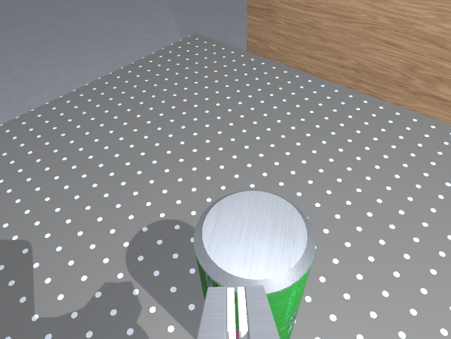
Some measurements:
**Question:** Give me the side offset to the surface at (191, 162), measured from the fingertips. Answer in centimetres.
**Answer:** left by 4.2 cm

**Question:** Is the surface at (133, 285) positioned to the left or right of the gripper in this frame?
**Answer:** left

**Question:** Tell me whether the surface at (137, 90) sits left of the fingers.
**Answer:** yes

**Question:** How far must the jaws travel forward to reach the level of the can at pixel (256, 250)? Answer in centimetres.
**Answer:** 3.7 cm

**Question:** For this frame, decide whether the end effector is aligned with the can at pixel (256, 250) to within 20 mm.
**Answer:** yes

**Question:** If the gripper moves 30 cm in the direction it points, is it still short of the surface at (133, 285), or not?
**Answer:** no

